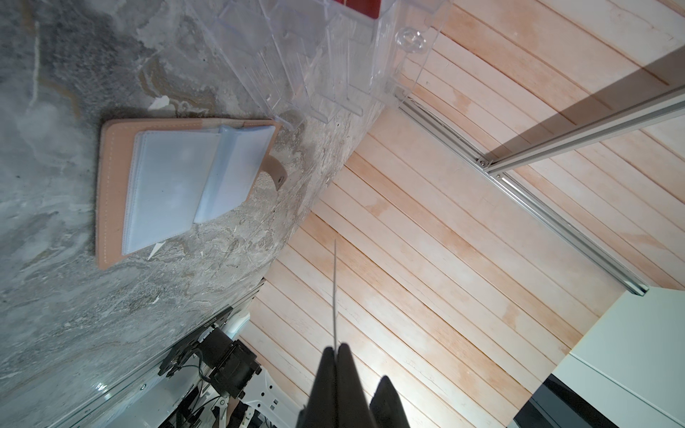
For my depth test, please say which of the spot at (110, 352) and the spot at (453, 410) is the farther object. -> spot at (453, 410)
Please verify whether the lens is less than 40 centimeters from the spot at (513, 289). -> no
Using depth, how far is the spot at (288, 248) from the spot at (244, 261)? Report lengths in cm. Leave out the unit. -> 36.1
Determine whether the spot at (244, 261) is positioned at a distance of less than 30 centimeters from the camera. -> no
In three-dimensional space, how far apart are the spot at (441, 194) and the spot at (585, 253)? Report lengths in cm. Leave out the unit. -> 46.5
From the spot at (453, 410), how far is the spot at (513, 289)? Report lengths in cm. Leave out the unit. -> 43.3
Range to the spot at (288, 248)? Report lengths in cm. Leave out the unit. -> 83.2
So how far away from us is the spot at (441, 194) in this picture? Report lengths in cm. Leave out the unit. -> 78.4
